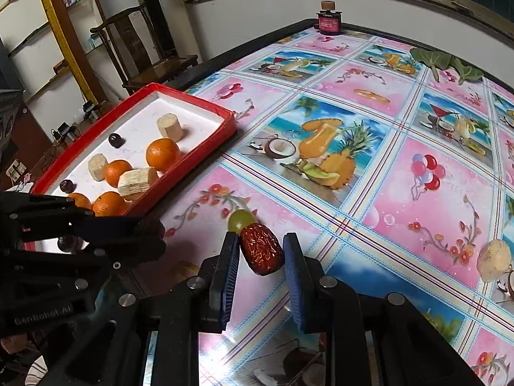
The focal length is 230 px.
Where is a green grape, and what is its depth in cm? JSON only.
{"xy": [240, 218], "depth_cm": 16.7}
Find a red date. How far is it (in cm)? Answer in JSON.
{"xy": [262, 249], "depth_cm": 11.2}
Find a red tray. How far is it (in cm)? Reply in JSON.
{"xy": [194, 102], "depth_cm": 27.7}
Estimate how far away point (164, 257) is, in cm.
17.7
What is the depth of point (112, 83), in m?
1.590
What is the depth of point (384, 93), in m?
0.274
